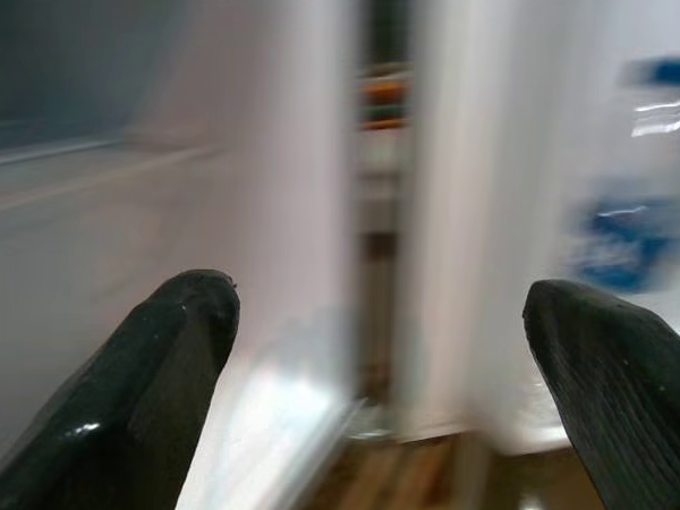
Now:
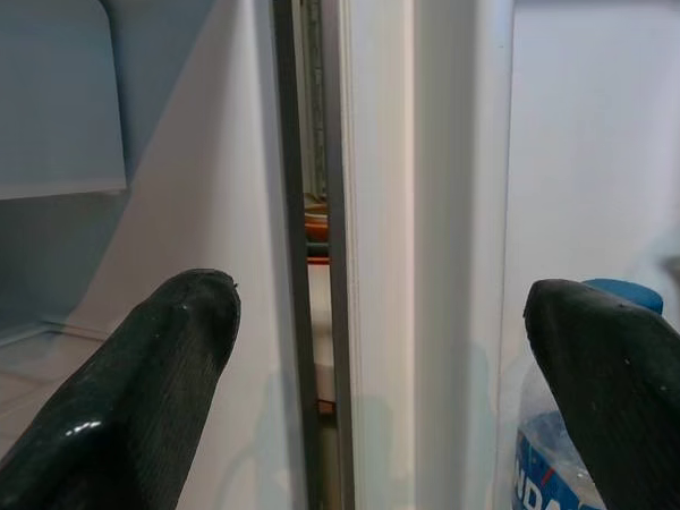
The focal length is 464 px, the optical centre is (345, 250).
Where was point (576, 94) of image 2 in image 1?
out of view
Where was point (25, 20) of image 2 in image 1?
out of view
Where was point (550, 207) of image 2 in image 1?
out of view
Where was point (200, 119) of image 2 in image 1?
out of view
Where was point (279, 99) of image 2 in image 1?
out of view
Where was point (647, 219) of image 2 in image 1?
out of view
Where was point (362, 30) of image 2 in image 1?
out of view
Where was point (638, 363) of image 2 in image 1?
on the gripper
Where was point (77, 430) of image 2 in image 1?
on the gripper
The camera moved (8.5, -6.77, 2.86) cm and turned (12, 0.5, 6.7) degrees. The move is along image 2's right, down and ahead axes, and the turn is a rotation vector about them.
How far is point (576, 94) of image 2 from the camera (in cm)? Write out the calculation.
Same point in image 1: out of view, so can't triangulate
Estimated depth ~ 22.0 cm
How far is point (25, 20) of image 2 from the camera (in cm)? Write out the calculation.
Same point in image 1: out of view, so can't triangulate
Estimated depth ~ 21.7 cm
